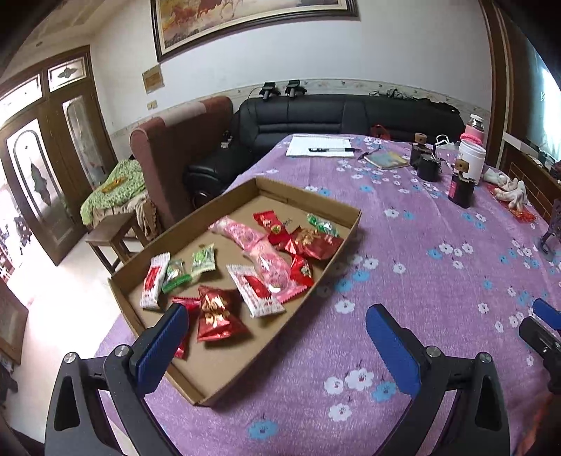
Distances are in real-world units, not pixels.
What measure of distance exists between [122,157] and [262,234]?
335.0 cm

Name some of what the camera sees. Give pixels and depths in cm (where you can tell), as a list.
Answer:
- small book [385,160]: 48.8 cm
- black leather sofa [351,112]: 122.4 cm
- black pen [331,149]: 56.2 cm
- white wall [403,52]

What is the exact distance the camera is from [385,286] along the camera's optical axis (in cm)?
23.2

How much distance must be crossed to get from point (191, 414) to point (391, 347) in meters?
0.181

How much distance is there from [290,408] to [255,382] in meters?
0.041

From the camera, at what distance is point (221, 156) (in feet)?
4.392

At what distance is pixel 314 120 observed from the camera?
4.368 feet

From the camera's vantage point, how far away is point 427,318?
0.617ft

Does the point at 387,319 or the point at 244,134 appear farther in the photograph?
the point at 244,134

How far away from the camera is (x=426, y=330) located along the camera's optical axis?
179 mm

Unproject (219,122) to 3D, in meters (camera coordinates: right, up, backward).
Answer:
(-0.462, 0.960, -1.491)

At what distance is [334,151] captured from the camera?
0.559 m

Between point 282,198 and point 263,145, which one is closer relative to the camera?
point 282,198

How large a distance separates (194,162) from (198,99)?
3.111 feet

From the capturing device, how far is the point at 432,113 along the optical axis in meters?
1.035

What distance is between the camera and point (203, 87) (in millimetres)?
1562

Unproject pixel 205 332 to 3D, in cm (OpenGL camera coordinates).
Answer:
(-7.1, -9.0, -19.2)

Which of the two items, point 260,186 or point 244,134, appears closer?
point 260,186
